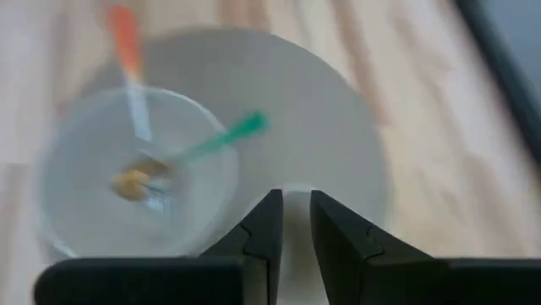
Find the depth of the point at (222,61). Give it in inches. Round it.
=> 14 in
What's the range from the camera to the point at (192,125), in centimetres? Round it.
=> 32 cm
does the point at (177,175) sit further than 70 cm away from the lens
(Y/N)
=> N
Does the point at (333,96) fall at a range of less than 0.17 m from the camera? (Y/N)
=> N
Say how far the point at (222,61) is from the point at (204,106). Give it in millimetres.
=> 70 mm
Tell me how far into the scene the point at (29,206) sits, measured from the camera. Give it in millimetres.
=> 268 mm
